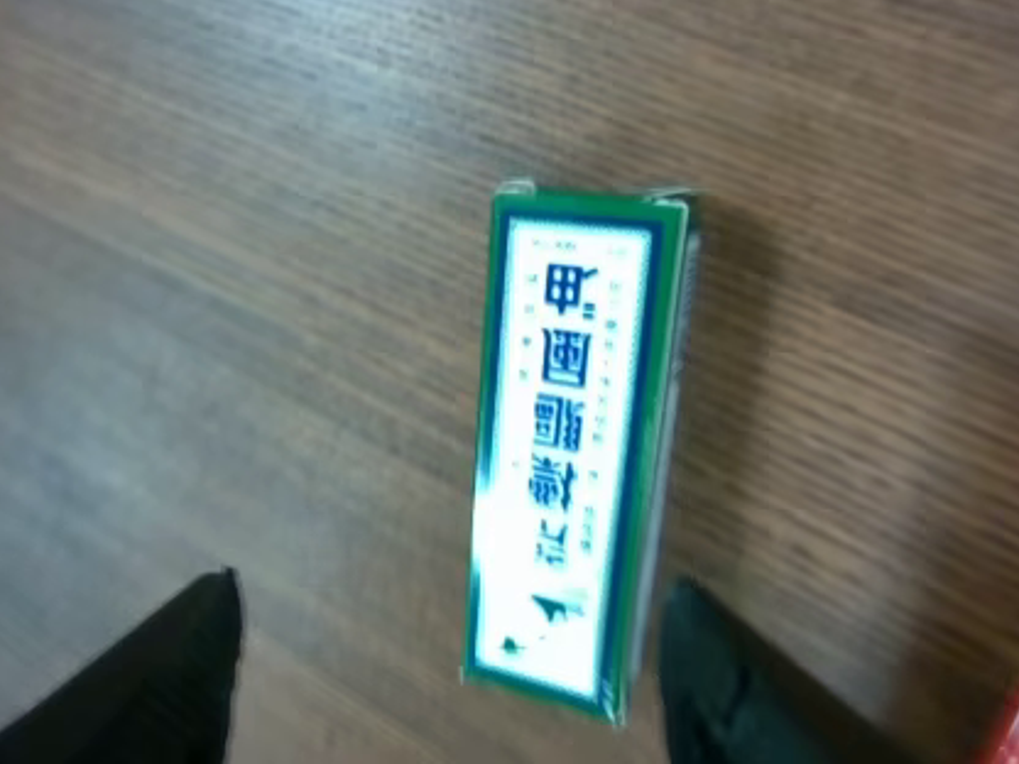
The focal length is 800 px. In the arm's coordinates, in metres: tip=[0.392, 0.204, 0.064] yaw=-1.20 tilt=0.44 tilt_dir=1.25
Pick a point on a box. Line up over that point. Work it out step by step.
Box: pixel (594, 253)
Going straight down, the gripper lands at: (539, 484)
Error right in the picture ~ 0.008 m
Error up in the picture ~ 0.041 m
Picture right, in the arm's axes = (cos(yaw), sin(yaw)) = (cos(-1.20), sin(-1.20)) = (0.362, -0.932)
Picture up, in the arm's axes = (-sin(yaw), cos(yaw)) = (0.932, 0.362)
Move = error right * picture right + error up * picture up = 0.008 * (0.362, -0.932) + 0.041 * (0.932, 0.362) = (0.041, 0.007) m
Goal = tip + move = (0.392, 0.204) + (0.041, 0.007) = (0.433, 0.211) m
Length of the move = sqrt(0.041**2 + 0.007**2) = 0.042 m
Lined up before the move (within 0.02 m)? 0.042 >= 0.02, so no
